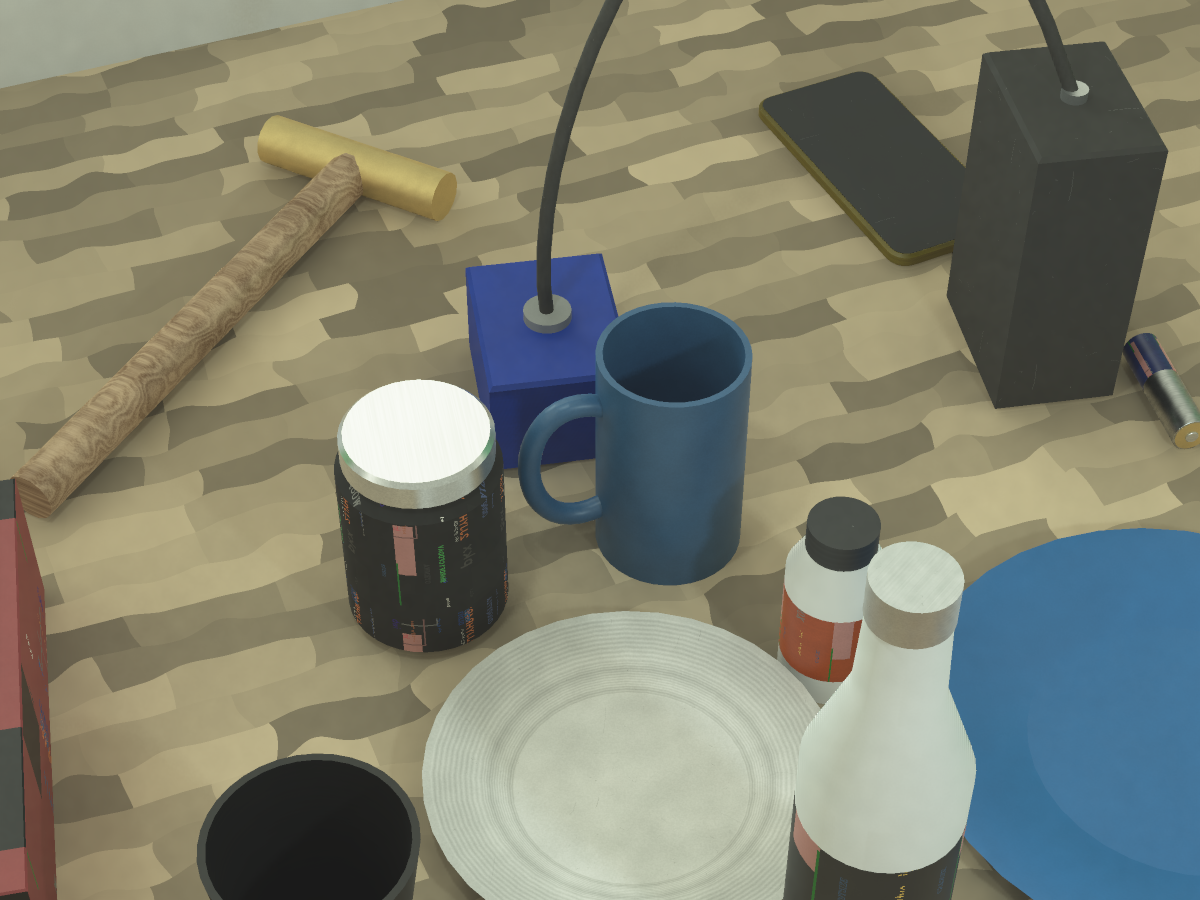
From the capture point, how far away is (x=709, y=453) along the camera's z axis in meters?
0.934

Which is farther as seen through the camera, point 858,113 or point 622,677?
point 858,113

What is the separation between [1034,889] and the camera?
33.63 inches

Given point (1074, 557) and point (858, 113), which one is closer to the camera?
point (1074, 557)

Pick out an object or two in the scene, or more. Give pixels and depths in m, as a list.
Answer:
- bottle (827, 593): 0.894 m

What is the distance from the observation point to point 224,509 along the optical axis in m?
1.020

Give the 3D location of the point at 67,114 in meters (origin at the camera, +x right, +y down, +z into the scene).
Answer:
(-0.301, -0.190, 1.240)

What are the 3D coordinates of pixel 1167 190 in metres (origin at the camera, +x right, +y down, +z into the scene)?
(0.309, -0.141, 1.193)

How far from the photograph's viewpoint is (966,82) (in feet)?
4.149

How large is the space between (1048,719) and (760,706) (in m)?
0.122

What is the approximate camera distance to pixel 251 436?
1055 mm

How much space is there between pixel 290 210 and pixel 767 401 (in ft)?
0.887

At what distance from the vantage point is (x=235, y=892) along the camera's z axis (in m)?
0.811

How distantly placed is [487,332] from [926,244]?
25.9 cm

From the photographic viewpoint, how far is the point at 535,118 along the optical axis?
1.239 metres

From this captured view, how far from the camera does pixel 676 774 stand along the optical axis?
907 mm

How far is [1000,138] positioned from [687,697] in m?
0.299

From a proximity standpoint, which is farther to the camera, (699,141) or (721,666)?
(699,141)
